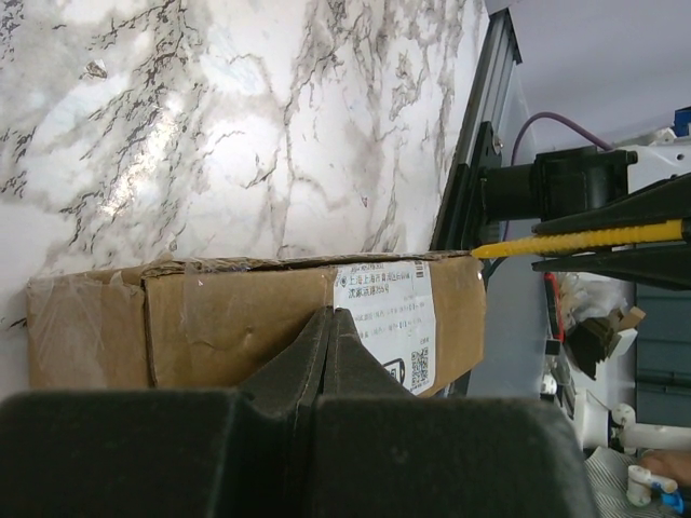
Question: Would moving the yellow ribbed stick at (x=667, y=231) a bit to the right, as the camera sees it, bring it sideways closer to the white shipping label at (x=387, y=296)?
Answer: no

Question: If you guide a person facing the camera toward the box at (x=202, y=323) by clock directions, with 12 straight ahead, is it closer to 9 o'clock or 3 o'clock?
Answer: 3 o'clock

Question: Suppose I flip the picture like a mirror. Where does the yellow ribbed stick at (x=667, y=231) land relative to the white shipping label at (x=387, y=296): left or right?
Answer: left

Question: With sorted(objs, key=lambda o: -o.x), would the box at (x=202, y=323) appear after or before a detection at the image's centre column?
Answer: after

